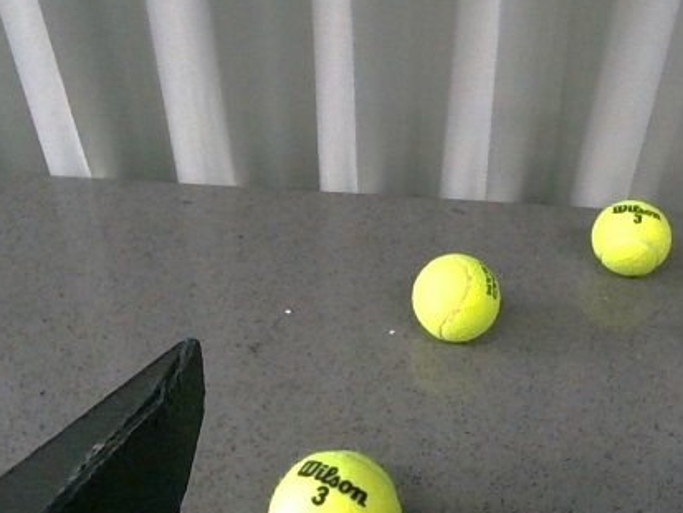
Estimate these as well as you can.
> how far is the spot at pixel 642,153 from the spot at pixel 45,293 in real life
Measured in 3D, the distance from the spot at pixel 45,293 to the spot at pixel 642,153 is 564 mm.
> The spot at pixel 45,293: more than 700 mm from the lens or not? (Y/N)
N
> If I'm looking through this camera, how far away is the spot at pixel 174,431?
The camera is separated from the spot at pixel 174,431 by 92 mm.
